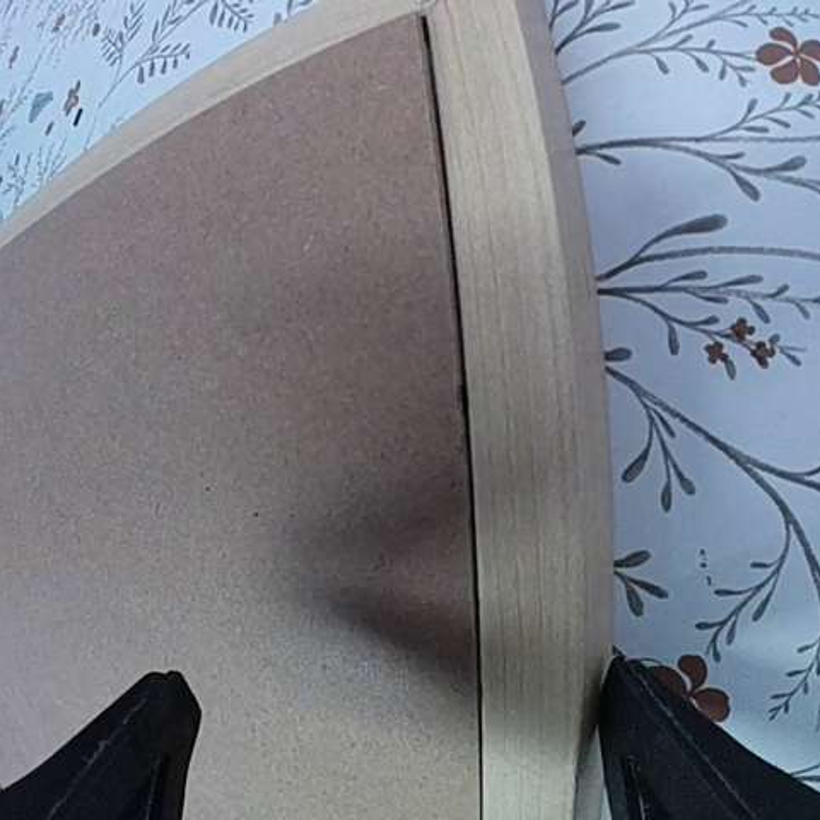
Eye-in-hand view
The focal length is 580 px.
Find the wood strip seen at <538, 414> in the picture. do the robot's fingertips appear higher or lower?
lower
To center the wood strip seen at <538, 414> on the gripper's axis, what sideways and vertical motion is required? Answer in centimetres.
right by 2.5 centimetres; up by 4.5 centimetres
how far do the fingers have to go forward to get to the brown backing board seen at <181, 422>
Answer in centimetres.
about 6.8 centimetres
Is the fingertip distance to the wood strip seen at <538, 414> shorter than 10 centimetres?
yes
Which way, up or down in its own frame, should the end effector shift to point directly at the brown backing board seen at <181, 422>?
up
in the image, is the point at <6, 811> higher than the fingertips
no
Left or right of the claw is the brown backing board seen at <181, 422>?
left
